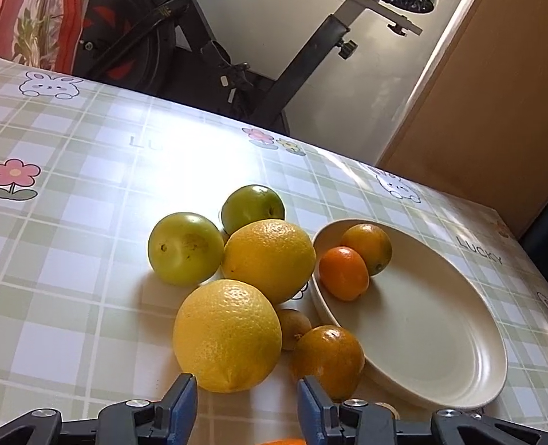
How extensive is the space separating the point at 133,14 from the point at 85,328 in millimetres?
1066

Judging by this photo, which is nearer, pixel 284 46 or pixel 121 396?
pixel 121 396

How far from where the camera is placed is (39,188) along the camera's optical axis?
27.1cm

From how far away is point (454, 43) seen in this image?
1.990ft

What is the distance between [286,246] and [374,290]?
0.386 ft

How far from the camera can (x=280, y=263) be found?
0.795ft

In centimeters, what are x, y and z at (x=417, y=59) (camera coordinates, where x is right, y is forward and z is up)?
(43.3, 119.0, 50.4)

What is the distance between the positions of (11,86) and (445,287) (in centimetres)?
47.1

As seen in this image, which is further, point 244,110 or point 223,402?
point 244,110

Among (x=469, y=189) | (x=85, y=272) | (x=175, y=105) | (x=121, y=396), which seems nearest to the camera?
(x=121, y=396)

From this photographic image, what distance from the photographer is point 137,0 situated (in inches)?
39.36

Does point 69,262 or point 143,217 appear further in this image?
point 143,217

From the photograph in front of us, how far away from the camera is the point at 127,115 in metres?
0.407

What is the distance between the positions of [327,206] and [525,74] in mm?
461

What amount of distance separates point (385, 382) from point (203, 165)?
0.241 meters

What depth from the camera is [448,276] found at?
366 millimetres

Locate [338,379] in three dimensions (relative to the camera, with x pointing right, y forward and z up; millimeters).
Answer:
(34, 209, -80)

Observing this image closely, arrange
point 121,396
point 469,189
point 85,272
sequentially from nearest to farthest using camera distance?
point 121,396 < point 85,272 < point 469,189

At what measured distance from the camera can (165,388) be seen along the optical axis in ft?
0.640

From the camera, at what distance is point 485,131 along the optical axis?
64.7cm

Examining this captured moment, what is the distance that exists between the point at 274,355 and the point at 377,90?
1.231 metres

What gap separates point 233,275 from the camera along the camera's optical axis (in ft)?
0.805

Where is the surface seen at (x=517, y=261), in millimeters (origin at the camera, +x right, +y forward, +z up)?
(352, 547, -44)
